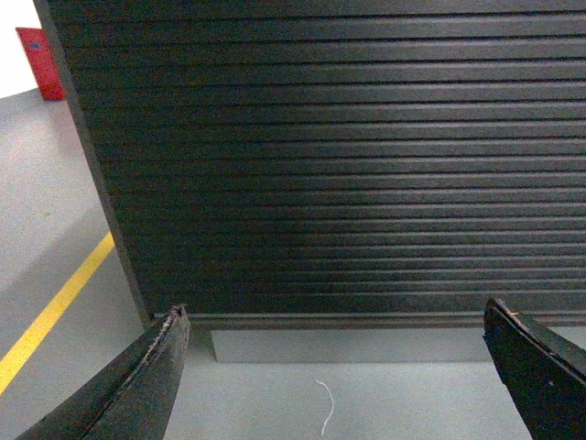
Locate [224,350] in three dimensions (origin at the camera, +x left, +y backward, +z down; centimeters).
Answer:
(15.0, -71.4, 24.2)

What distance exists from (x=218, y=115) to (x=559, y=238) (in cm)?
51.0

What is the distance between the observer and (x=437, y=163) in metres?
0.473

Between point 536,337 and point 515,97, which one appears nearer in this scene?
point 536,337

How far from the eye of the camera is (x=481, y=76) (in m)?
0.418

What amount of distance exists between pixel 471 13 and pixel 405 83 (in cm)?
9.3

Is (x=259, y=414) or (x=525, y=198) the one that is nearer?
(x=525, y=198)

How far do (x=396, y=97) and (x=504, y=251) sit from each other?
0.958ft

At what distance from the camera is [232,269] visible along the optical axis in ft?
1.889

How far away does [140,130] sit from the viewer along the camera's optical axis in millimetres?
466

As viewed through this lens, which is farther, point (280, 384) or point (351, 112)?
point (280, 384)

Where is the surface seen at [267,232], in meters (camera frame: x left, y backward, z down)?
(0.050, -0.537, 0.008)

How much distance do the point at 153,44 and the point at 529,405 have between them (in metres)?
0.469

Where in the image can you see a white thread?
(332,404)

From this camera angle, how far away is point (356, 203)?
1.669 ft

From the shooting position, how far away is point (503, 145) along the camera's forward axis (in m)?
0.460

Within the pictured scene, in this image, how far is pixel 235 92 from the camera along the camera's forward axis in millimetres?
436

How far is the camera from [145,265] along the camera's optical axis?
0.577 metres
